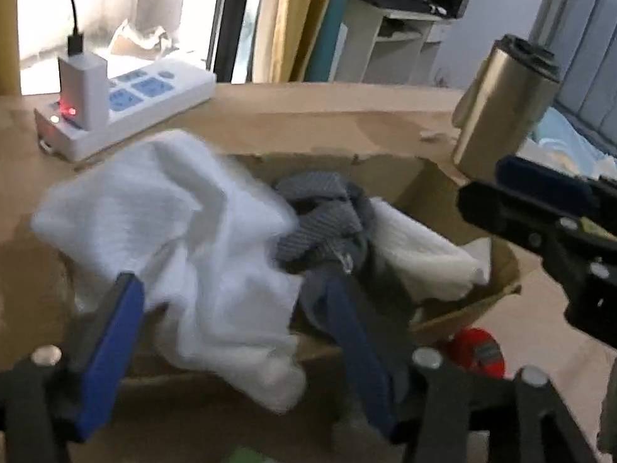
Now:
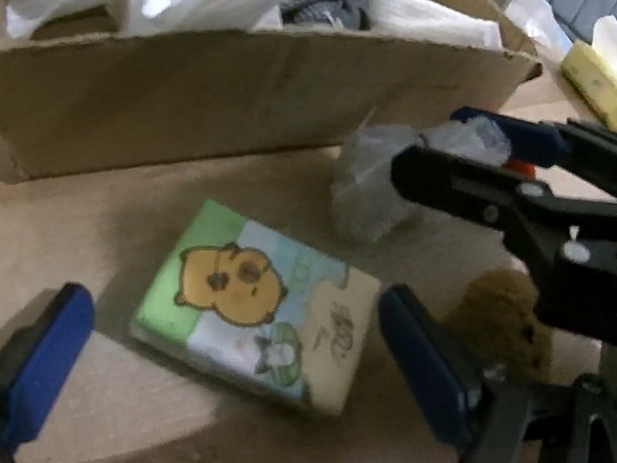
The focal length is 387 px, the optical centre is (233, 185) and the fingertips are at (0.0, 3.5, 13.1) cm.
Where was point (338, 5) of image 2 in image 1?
[349, 240]
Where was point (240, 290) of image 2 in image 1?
out of view
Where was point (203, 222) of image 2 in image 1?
[234, 462]
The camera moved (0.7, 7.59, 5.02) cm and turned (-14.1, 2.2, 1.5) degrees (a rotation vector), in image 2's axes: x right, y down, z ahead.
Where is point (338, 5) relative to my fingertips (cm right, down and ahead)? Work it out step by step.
In image 1: (349, 240)
Lens distortion: too large to triangulate
Estimated depth: about 19.4 cm
Right of the camera: about 5.9 cm
Down from the camera: about -10.1 cm
Offset = (right, down, depth) - fingertips = (5.9, -10.1, 19.4) - (0.0, 3.5, 13.1) = (5.9, -13.6, 6.3) cm
Between the fingers? no
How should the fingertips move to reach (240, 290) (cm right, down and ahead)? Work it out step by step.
In image 1: out of view, so can't triangulate
Estimated depth: about 10.4 cm
Right of the camera = (x - centre x) * depth / focal length = (240 - 233) * 10.4 / 387 = 0.2 cm
Down from the camera = (y - centre y) * depth / focal length = (290 - 185) * 10.4 / 387 = 2.8 cm
Offset = (right, down, depth) - fingertips = (0.2, 2.8, 10.4) - (0.0, 3.5, 13.1) = (0.2, -0.7, -2.7) cm
Between the fingers? maybe
